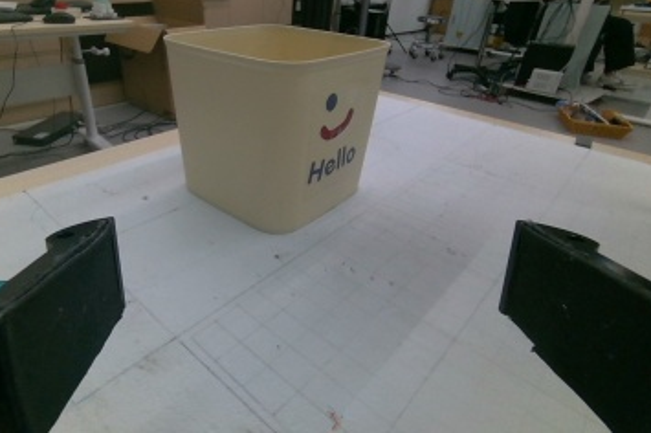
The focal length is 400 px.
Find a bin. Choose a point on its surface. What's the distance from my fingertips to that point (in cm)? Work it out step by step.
Where the fingertips would meet: at (305, 239), depth ≈ 11.4 cm
Bin: at (250, 131), depth ≈ 31.7 cm
Forward = object depth − fingertip depth = 31.7 − 11.4 = 20.3 cm
Right of the fingertips ≈ -2.7 cm
Down from the fingertips ≈ -7.3 cm
Distance = √(forward² + right² + down²) = √(20.3² + (-2.7)² + (-7.3)²) = 21.7 cm
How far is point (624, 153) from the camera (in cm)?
59.4
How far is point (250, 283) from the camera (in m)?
0.30
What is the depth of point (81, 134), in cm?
207.7
